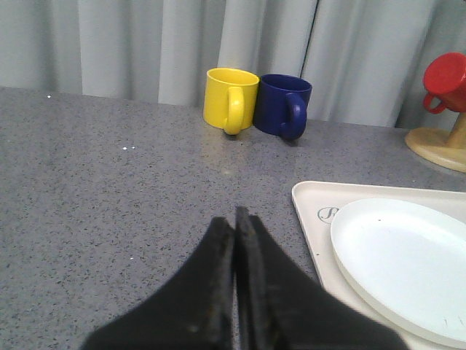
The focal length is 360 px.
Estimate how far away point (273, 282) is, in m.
0.076
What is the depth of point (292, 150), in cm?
56.1
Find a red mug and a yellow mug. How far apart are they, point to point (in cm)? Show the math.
Red mug: at (444, 80), depth: about 52.3 cm
Yellow mug: at (230, 87), depth: about 55.9 cm
Gap across the image: about 31.1 cm
Depth gap = 55.9 - 52.3 = 3.6 cm
Straight-line distance = sqrt(gap across the image^2 + depth gap^2) = sqrt(31.1^2 + 3.6^2) = 31.3 cm
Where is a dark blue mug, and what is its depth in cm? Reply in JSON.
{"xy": [284, 95], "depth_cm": 56.4}
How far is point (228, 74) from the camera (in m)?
0.630
